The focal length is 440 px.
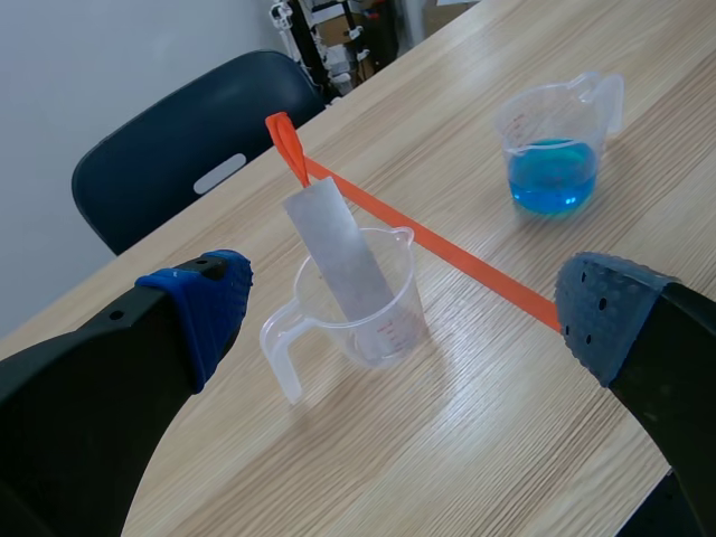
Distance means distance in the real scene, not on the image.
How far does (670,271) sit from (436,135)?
31.0 centimetres

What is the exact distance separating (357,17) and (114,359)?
2.28 m

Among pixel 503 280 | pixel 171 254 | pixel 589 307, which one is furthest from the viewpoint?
pixel 171 254

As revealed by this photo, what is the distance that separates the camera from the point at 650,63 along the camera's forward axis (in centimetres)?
51.6

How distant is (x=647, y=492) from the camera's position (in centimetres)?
25.6

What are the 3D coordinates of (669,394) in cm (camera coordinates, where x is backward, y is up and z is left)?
(-8.3, -2.3, -5.9)

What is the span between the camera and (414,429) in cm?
32.4

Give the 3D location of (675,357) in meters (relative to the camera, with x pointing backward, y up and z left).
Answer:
(-0.080, -0.015, -0.058)

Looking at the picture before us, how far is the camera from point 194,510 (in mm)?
334

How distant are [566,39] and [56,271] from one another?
3.865 feet

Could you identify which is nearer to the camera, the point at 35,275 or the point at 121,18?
the point at 35,275

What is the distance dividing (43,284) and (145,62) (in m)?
0.69

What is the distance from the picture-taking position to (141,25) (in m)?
1.24

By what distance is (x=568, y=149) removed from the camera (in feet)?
1.15

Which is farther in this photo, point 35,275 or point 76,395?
point 35,275

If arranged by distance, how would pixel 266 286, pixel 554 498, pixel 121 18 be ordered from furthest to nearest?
1. pixel 121 18
2. pixel 266 286
3. pixel 554 498

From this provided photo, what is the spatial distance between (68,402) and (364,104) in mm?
659

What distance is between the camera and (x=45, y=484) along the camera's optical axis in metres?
0.06

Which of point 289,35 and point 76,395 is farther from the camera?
point 289,35

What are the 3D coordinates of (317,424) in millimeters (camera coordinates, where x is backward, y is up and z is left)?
(-350, -118, 36)

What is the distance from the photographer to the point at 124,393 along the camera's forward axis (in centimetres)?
7.9

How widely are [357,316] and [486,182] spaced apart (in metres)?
0.22

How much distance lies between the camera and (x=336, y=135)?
0.63 metres
